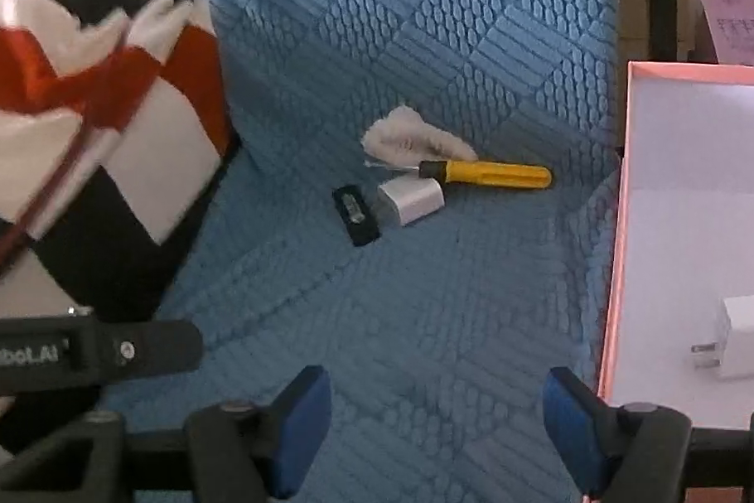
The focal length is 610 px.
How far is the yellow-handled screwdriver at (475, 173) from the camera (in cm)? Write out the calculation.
Actual size ≈ 11.7 cm
Endpoints: (418, 170), (552, 179)
Size in the image = √((552 - 418)² + (179 - 170)²) = 134 px
Depth = focal length × actual size / size in the image = 610 × 11.7 / 134 = 53.3 cm
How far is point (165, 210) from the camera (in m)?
0.493
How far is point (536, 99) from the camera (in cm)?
49.5
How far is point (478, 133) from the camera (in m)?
0.532
